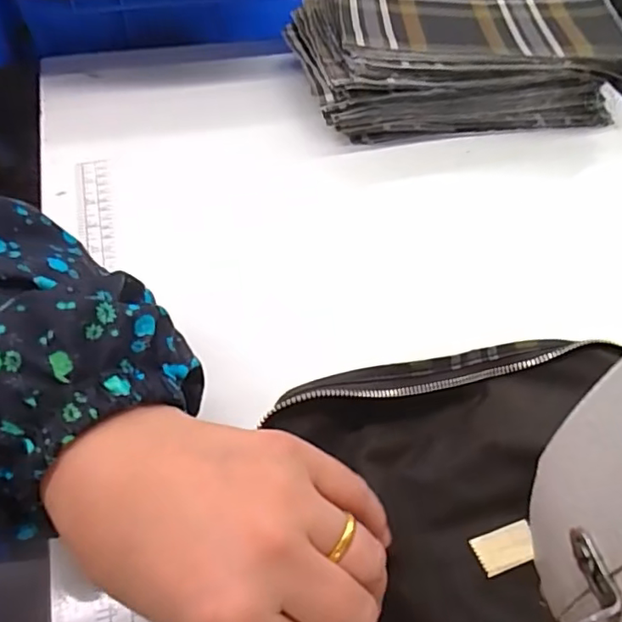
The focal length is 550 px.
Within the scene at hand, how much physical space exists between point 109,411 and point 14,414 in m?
0.032

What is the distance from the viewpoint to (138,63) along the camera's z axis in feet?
1.817

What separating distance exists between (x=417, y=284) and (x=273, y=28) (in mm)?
307

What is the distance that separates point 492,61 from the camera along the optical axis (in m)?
0.458

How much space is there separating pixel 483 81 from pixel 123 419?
0.413 metres

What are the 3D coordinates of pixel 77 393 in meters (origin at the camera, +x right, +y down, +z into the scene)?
(-0.087, 0.031, 0.215)

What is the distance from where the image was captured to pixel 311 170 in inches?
18.47

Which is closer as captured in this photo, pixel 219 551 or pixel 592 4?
pixel 219 551

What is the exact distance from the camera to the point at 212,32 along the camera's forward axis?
1.854 ft

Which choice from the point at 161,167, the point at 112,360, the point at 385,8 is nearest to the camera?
the point at 112,360

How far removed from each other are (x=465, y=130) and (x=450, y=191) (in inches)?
2.61

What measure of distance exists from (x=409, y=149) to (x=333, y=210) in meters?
0.086

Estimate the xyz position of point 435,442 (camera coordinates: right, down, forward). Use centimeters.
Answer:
(6.7, 7.0, 28.5)

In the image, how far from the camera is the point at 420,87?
466mm

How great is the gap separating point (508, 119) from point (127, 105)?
33.7 centimetres

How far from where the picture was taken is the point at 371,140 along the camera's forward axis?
486 mm

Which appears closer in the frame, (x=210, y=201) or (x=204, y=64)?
(x=210, y=201)

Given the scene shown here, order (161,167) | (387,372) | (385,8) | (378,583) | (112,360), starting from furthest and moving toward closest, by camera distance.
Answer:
(385,8) → (161,167) → (387,372) → (112,360) → (378,583)

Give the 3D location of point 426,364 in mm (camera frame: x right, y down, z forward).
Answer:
(62, 29, 291)

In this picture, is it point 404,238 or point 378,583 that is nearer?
point 378,583

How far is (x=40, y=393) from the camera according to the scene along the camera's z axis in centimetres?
21.1

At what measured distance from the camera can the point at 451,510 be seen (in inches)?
10.53

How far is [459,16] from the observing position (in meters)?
0.508
